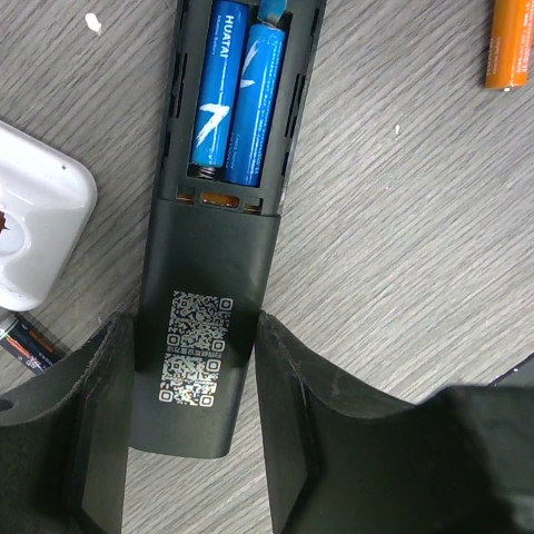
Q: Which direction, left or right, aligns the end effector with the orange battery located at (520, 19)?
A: With respect to the fingers, the orange battery located at (520, 19) is located on the right.
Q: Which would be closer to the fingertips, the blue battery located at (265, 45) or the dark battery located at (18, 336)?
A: The jaws are nearer to one of the blue battery located at (265, 45) and the dark battery located at (18, 336), namely the dark battery.
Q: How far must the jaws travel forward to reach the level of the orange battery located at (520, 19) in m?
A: The orange battery located at (520, 19) lies ahead of the gripper tips, along the gripper axis, by 0.050 m.
